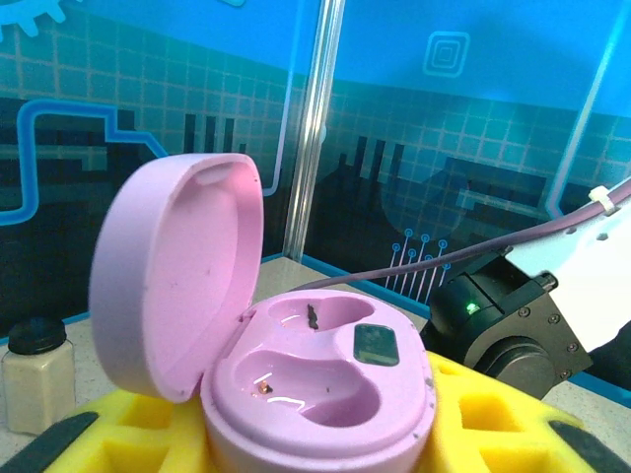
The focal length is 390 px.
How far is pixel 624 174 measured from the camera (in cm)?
58.2

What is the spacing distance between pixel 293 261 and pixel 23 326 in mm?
581

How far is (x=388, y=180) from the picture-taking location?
0.803 meters

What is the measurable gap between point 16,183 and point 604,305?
59.1 centimetres

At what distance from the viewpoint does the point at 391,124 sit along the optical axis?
778 mm

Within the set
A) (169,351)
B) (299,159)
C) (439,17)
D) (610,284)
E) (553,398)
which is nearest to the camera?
(169,351)

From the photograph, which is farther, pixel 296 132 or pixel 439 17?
pixel 296 132

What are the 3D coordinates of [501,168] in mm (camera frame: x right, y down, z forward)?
(330, -120, 677)

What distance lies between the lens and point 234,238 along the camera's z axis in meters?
0.092

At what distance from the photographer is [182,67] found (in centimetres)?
59.4

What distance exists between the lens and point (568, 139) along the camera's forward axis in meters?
0.615

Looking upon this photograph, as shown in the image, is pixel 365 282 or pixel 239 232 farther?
pixel 365 282

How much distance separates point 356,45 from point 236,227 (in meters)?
0.808

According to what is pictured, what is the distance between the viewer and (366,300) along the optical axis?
0.093 m

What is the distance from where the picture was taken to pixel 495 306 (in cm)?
21.6

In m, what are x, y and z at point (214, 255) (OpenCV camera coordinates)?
(-0.022, 0.004, 0.083)

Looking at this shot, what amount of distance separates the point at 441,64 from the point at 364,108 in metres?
0.172

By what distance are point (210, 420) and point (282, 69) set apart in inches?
31.36

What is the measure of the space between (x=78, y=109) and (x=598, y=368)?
88.8 cm

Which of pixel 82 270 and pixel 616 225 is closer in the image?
pixel 616 225

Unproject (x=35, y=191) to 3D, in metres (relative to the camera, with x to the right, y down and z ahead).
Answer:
(-0.355, -0.056, 0.483)

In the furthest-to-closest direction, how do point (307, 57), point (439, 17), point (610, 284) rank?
point (307, 57)
point (439, 17)
point (610, 284)

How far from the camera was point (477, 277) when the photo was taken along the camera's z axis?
0.249 m
